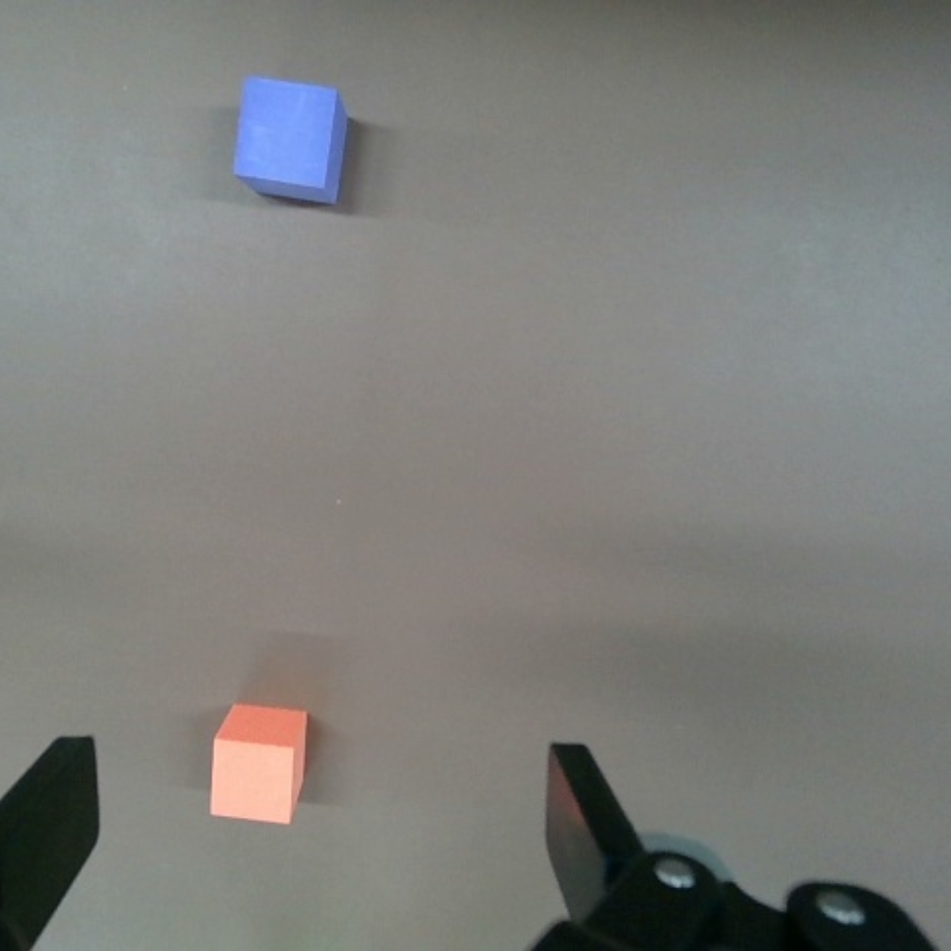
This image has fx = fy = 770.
Q1. To hold on to the sky-blue blue block at x=292, y=123 with a single half-width crop, which side should I cut away, left or right?
A1. right

Q2. Turning the photo 90 degrees so its left edge becomes the bottom, would the orange block at x=258, y=751 be below or above the gripper?
A2. below

Q3. For someone facing the lens head-on, which arm, right or left, would have to reach across their body to touch the sky-blue blue block at x=292, y=123?
A3. left

Q4. If the robot collected items in top-down order as shown in the photo, which of the sky-blue blue block at x=292, y=123 or the orange block at x=258, y=751 would be collected earlier?
A4. the sky-blue blue block

Q5. Would the centre of the photo get closer to the orange block at x=258, y=751 if the orange block at x=258, y=751 were nudged slightly rightward?
A5. yes

Q6. If the photo were read like a map with north at the top, which of the sky-blue blue block at x=292, y=123 or the orange block at x=258, y=751 would be further south?
A6. the orange block

